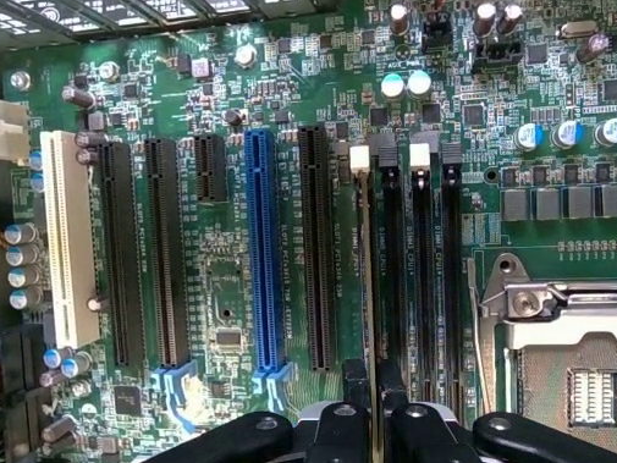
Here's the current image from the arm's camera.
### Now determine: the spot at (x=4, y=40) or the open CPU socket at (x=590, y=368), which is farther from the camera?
spot at (x=4, y=40)

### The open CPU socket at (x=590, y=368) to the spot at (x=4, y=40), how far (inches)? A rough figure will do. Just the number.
10

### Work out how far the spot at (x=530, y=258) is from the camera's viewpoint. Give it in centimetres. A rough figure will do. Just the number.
16

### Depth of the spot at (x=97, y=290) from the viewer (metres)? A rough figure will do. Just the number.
0.20

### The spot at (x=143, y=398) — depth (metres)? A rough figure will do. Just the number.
0.20

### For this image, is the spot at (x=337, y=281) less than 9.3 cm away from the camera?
No

